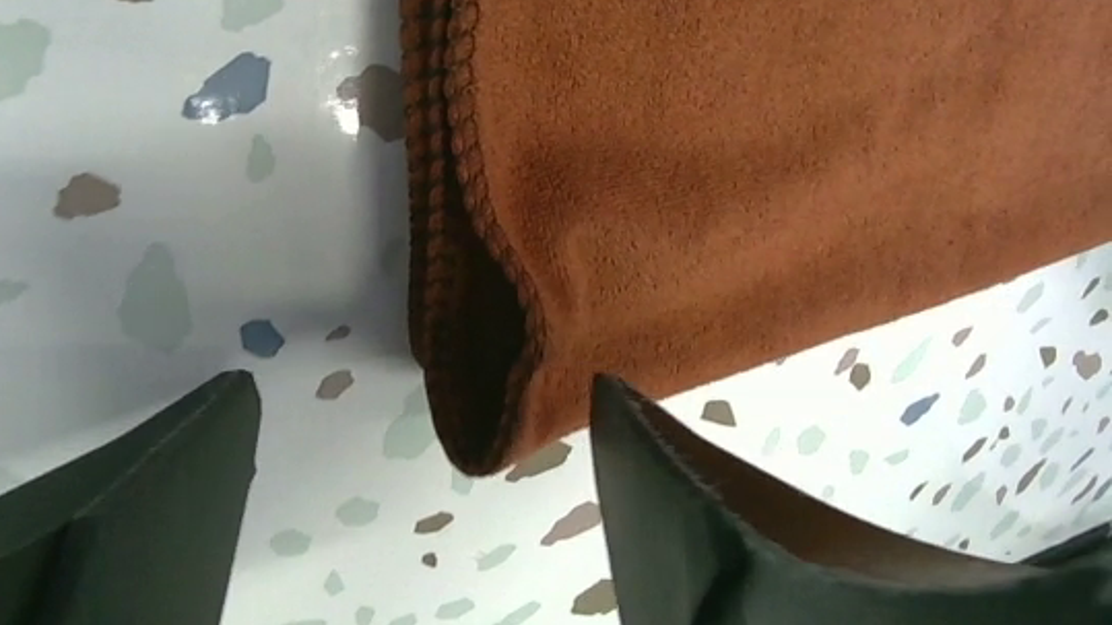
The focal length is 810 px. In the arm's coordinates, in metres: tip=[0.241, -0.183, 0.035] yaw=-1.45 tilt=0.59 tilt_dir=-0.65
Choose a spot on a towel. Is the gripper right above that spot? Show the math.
Towel: at (756, 21)
Spot straight below the gripper: (375, 329)
Error right in the image ≈ 0.081 m
Error up in the image ≈ 0.059 m
Image right, in the arm's axes = (cos(yaw), sin(yaw)) = (cos(-1.45), sin(-1.45)) = (0.121, -0.993)
Image up, in the arm's axes = (-sin(yaw), cos(yaw)) = (0.993, 0.121)
Move = error right × image right + error up × image up = 0.081 × (0.121, -0.993) + 0.059 × (0.993, 0.121) = (0.068, -0.073) m
Goal = tip + move = (0.241, -0.183) + (0.068, -0.073) = (0.309, -0.256) m
Length of the move = √(0.068² + (-0.073)²) = 0.100 m
Lined up (within 0.02 m)? 0.100 ≥ 0.02, so no
